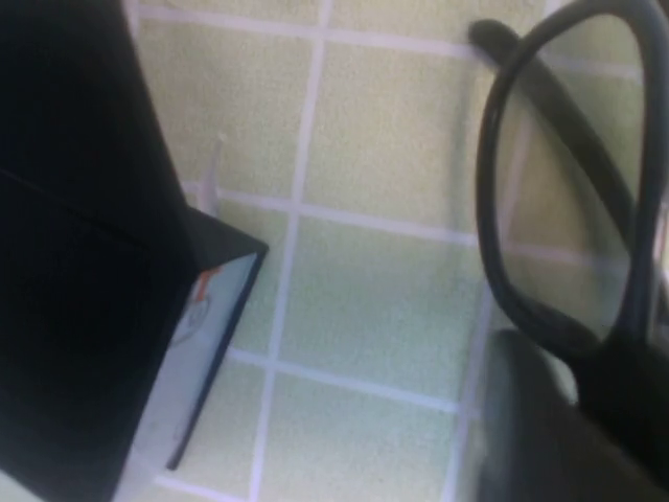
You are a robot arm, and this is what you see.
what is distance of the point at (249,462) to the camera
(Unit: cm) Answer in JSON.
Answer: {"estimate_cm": 16.3}
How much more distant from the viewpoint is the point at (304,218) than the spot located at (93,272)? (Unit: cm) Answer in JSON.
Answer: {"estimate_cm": 2.6}
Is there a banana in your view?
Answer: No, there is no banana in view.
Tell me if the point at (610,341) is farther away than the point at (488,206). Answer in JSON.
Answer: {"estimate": false}
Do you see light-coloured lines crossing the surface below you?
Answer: Yes, pale lines cross the surface in a grid.
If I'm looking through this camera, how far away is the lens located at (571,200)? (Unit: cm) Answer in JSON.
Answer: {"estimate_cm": 13.7}
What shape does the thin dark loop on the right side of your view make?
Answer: A long, rounded oval.
